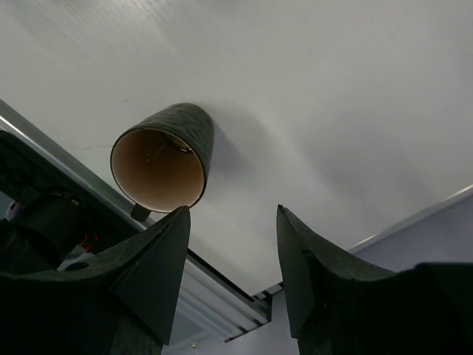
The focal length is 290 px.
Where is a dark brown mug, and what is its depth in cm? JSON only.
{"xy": [160, 158], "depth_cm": 25.2}
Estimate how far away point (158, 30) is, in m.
0.22
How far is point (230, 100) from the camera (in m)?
0.25
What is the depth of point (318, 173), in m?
0.28
